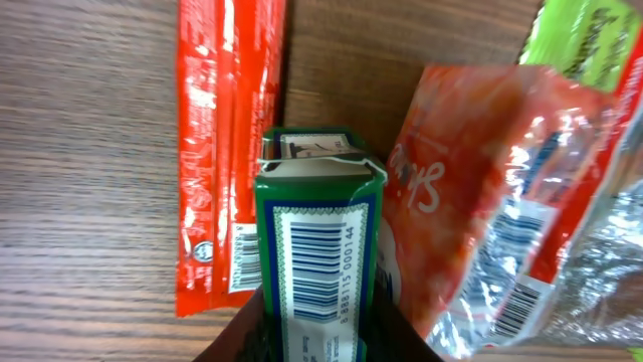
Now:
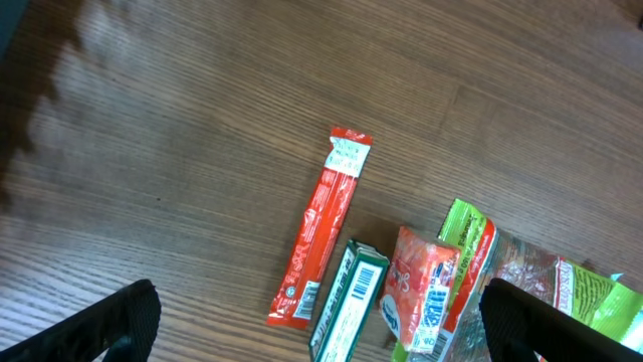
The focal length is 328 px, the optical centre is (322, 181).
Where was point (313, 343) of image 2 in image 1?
hidden
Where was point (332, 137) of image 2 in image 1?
out of view
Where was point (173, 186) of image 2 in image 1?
out of view
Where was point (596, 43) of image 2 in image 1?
out of view
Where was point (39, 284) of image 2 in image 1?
out of view
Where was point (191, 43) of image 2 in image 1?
out of view
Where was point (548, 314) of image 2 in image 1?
on the gripper
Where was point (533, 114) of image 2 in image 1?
out of view
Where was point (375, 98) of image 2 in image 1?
out of view
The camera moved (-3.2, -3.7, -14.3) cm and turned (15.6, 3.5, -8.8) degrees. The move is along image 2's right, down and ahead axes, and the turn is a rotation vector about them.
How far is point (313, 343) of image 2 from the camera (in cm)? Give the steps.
Match in image 1: hidden, so can't triangulate
Depth by eye ≈ 24.6 cm
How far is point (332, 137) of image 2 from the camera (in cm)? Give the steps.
Match in image 1: out of view, so can't triangulate
Depth by eye ≈ 23.4 cm
